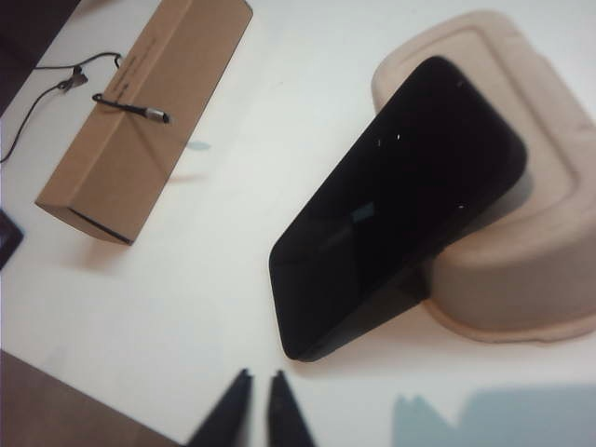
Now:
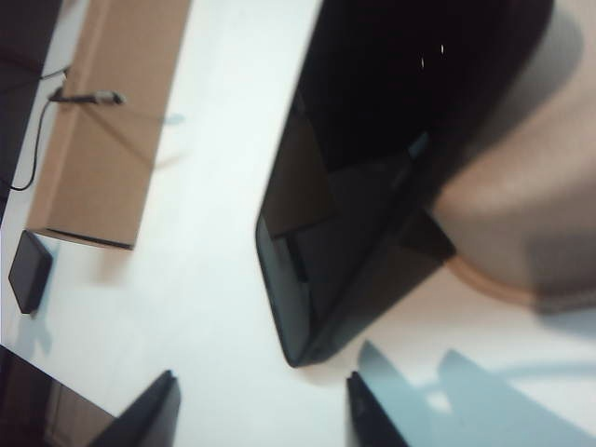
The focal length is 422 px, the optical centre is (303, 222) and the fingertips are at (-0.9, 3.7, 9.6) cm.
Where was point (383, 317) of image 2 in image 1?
[365, 333]
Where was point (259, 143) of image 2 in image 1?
[280, 185]
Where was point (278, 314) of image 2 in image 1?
[281, 318]
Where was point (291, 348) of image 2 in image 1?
[291, 344]
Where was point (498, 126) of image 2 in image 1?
[483, 220]
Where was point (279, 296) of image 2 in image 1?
[284, 305]
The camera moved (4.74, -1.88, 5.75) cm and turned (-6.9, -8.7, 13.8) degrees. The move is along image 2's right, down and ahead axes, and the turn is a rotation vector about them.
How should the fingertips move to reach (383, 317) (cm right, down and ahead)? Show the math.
Same point in image 1: (365, 333)
Lens distortion: small
Corrected for the turn = (365, 333) rotated by (6.9, 8.7, -13.8) degrees = (449, 258)
Shift in x = 449 − 383 = 66 px
Pixels from centre = 449 − 303 = 146 px
Depth = (focal length × move right − pixels from centre × move ahead) / shift = (422 × 4.74 − 146 × 5.75) / 66 = (2000.28 − 839.5) / 66 = 1160.78 / 66 = 17.6 cm
Right of the camera = (x − centre x) × depth / focal length = (383 − 303) × 17.6 / 422 = 3.3 cm
Down from the camera = (y − centre y) × depth / focal length = (317 − 222) × 17.6 / 422 = 4.0 cm
From the fingertips = (right, down, depth) − fingertips = (3.3, 4.0, 17.6) − (-0.9, 3.7, 9.6) = (4.2, 0.3, 8.0) cm
Is that point where the fingertips would close? no
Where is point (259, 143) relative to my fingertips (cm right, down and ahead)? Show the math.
Same point in image 1: (280, 185)
Lens distortion: small
Corrected for the turn = (280, 185) rotated by (6.9, 8.7, -13.8) degrees = (329, 132)
Shift in x = 329 − 259 = 70 px
Pixels from centre = 329 − 303 = 26 px
Depth = (focal length × move right − pixels from centre × move ahead) / shift = (422 × 4.74 − 26 × 5.75) / 70 = (2000.28 − 149.5) / 70 = 1850.78 / 70 = 26.4 cm
Right of the camera = (x − centre x) × depth / focal length = (259 − 303) × 26.4 / 422 = -2.8 cm
Down from the camera = (y − centre y) × depth / focal length = (143 − 222) × 26.4 / 422 = -4.9 cm
From the fingertips = (right, down, depth) − fingertips = (-2.8, -4.9, 26.4) − (-0.9, 3.7, 9.6) = (-1.9, -8.6, 16.8) cm
Is that point where the fingertips would close? no
